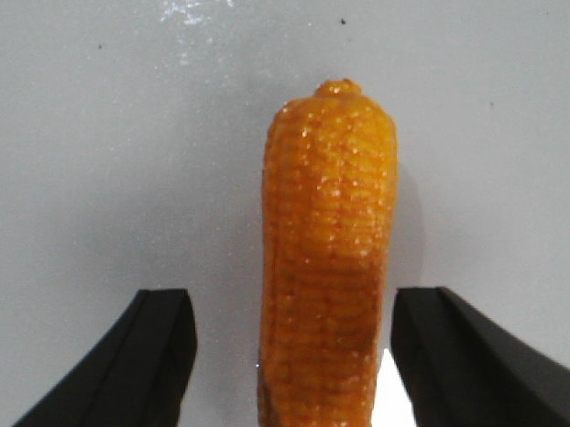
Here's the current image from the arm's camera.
Give the depth of point column 7, row 189 relative to the camera. (Unit: inches) Reply in plain English.
Answer: About 7.3 in.
Depth estimate for point column 352, row 311, please. (Unit: inches) Reply in plain English.
Answer: Looks like 5.2 in.
Would point column 168, row 143 be farther from the viewpoint than point column 77, row 411? (yes/no)
Answer: Yes
Distance, point column 502, row 133 to point column 77, row 411? (Unit: inches) Reply in plain English.
Answer: Roughly 6.4 in in a straight line.
